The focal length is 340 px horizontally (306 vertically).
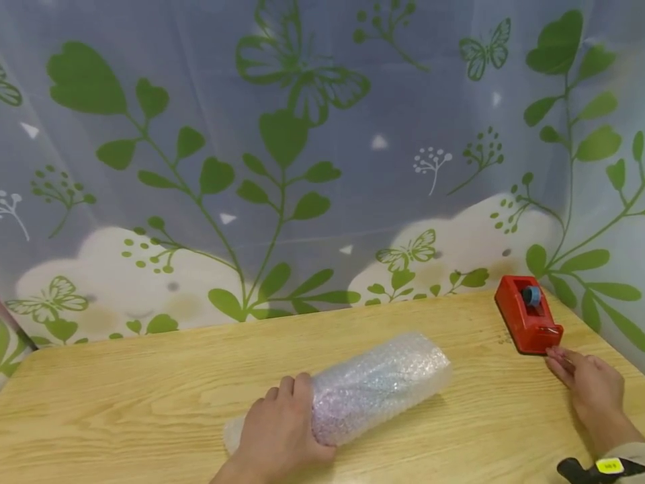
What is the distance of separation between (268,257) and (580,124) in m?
0.534

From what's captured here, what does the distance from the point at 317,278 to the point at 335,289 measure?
0.046 m

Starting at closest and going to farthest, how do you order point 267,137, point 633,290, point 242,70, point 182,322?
1. point 242,70
2. point 267,137
3. point 633,290
4. point 182,322

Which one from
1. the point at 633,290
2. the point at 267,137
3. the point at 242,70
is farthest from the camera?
the point at 633,290

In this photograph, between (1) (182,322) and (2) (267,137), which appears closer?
(2) (267,137)

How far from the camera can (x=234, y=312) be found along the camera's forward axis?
2.095 feet

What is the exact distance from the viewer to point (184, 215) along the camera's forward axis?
512mm

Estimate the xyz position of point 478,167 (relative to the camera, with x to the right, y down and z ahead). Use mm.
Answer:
(236, -126, 507)

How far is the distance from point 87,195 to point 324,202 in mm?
338

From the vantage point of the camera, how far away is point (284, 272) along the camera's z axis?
1.950 ft

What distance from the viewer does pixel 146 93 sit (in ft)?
1.351

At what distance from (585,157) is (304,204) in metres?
0.441

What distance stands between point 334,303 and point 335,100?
15.86 inches

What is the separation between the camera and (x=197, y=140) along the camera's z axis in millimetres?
450

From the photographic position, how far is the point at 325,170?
0.491 metres

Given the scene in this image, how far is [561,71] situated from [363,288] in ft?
1.593

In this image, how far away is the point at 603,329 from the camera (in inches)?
22.57

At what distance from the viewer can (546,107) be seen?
50.3 cm

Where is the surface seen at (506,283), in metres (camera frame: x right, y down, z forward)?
(0.342, 0.086, 0.621)

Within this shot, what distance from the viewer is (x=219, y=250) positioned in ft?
1.827

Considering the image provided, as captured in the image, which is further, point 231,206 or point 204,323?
point 204,323

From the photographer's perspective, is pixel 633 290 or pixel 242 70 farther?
pixel 633 290

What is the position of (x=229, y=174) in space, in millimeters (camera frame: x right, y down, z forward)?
(-131, -106, 482)
